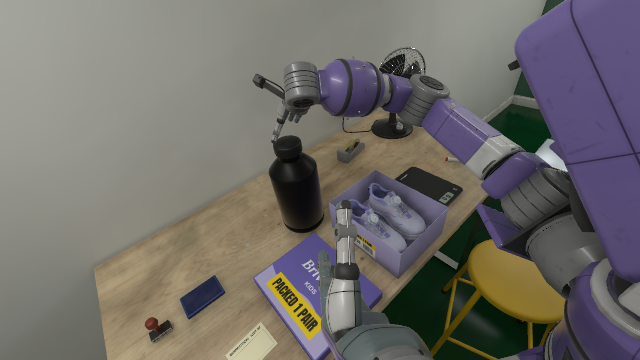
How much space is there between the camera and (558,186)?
1.303ft

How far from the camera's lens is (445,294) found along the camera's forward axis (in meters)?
1.547

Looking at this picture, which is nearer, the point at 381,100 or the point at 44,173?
the point at 381,100

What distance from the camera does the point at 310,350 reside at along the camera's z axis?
594 millimetres

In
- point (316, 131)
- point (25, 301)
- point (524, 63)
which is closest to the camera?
point (524, 63)

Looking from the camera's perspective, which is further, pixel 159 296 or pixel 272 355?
pixel 159 296

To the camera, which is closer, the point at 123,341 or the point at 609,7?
the point at 609,7

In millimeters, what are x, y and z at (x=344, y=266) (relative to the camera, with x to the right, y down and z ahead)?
(21, 74, 223)

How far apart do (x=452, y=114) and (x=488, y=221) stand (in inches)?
8.50

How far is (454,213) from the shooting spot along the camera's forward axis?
2.917 ft

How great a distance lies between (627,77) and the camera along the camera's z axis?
0.186 meters

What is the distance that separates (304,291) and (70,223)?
0.746 meters

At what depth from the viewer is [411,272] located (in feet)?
2.441

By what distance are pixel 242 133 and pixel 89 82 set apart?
0.470 m

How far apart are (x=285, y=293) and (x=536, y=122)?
3359mm

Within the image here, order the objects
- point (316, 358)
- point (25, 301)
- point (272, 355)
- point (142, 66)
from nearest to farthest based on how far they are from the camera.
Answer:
point (316, 358)
point (272, 355)
point (142, 66)
point (25, 301)

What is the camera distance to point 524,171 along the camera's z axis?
43.9 centimetres

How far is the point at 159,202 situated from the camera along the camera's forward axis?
3.115 ft

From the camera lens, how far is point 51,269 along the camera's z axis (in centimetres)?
81.9

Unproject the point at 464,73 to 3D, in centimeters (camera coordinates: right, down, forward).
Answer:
(115.3, -85.0, 209.0)

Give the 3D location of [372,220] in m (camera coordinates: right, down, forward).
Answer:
(0.155, 0.120, 0.776)

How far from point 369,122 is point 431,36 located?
0.701 metres

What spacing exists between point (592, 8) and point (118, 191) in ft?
3.566
